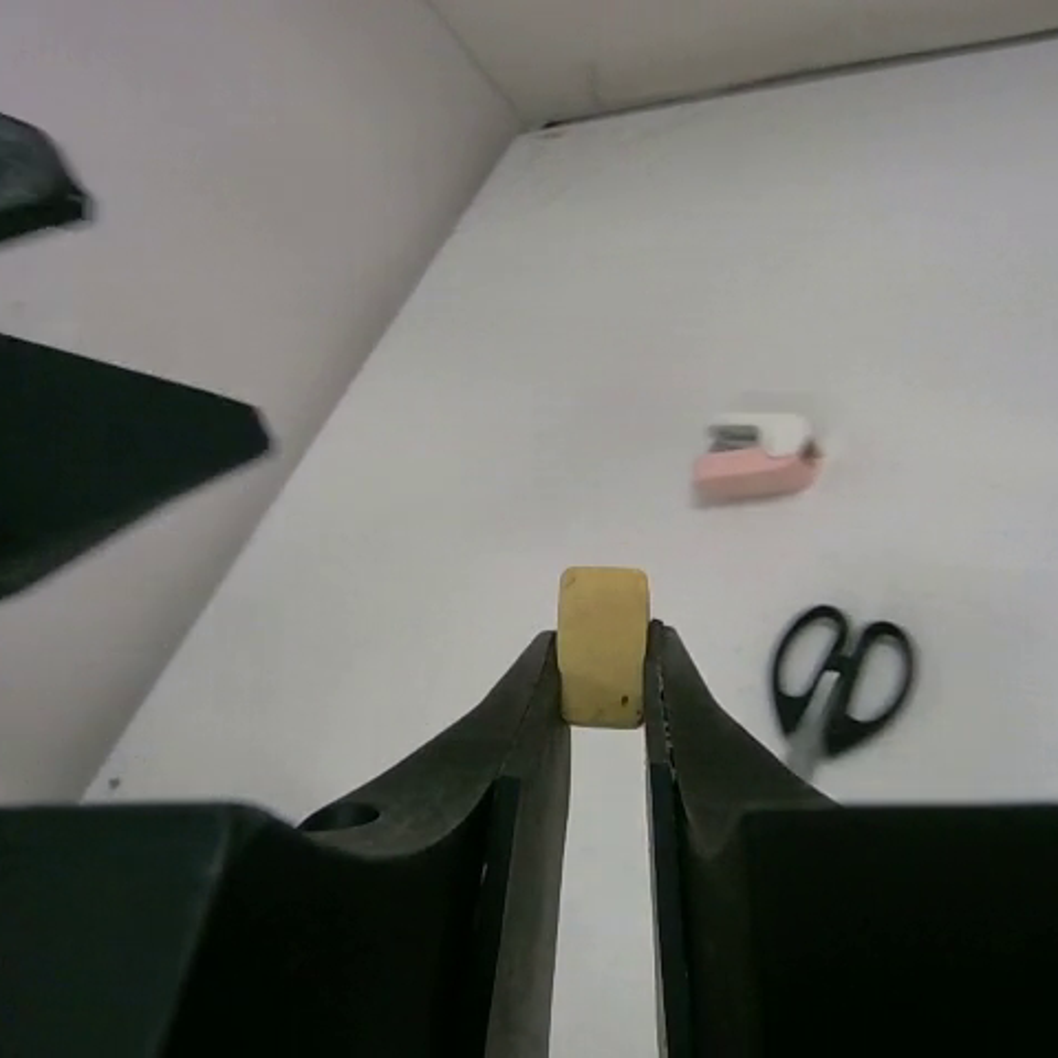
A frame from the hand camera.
What's the minimum gripper opening that fits around the scissors? (in cm)
6.6 cm
What's the minimum gripper opening that fits around the pink-white mini stapler? (in cm)
4.2 cm
What's the minimum gripper opening that fits around the small yellow eraser? (in cm)
1.2 cm
Estimate the physical length of the pink-white mini stapler from the picture. (in cm)
6.1 cm
Seen from the camera, which is farther off, the pink-white mini stapler or the scissors?
the pink-white mini stapler
Longest visible extent of the small yellow eraser? (in cm)
2.3 cm
From where this photo was taken, how far away is the small yellow eraser? (in cm)
12.7 cm
